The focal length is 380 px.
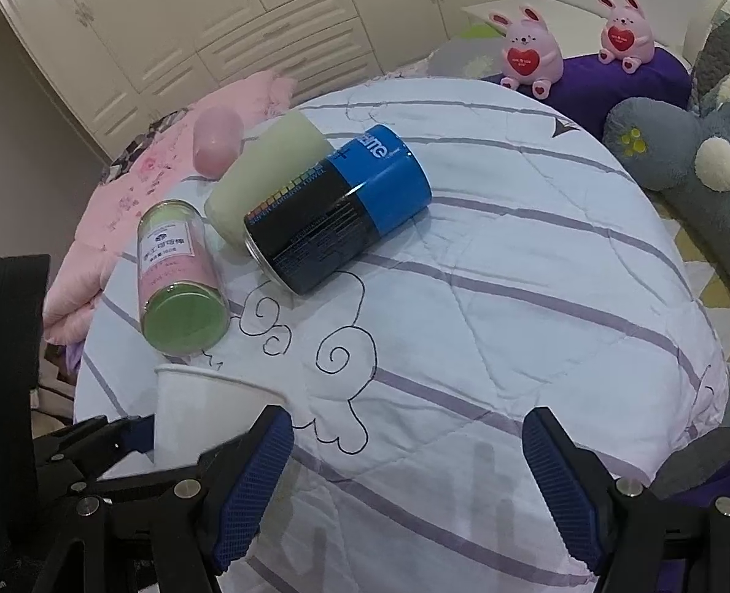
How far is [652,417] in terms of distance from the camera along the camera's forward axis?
0.439 ft

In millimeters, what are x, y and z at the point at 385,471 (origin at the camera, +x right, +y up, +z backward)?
(8, -83, -166)

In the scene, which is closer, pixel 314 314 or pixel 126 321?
pixel 314 314

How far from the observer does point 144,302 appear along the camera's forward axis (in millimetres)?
224

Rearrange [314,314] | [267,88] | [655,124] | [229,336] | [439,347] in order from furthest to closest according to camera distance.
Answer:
[267,88] > [655,124] > [229,336] > [314,314] > [439,347]

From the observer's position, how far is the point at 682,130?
419 millimetres

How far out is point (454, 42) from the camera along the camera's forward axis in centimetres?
106.6

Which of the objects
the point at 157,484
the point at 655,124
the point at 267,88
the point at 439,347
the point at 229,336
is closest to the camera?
the point at 157,484

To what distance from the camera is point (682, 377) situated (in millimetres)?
141

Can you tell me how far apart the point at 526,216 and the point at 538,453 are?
164mm

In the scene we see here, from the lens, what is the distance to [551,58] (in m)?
0.478

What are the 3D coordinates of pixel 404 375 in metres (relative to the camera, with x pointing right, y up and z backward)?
(0.020, -0.041, -0.191)

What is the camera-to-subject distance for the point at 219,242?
33.0 cm

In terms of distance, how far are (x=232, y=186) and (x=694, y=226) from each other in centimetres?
67.8

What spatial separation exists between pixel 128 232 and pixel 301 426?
904 millimetres

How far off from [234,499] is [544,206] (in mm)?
228

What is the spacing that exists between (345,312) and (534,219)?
0.130 m

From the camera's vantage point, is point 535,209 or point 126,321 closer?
point 535,209

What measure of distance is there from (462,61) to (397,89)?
0.832 metres

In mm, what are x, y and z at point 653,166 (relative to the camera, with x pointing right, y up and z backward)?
(475, 230, -471)

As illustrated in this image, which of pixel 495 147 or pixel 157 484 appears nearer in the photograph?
pixel 157 484

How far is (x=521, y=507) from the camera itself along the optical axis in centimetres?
13.4

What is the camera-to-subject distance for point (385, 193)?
0.707 feet
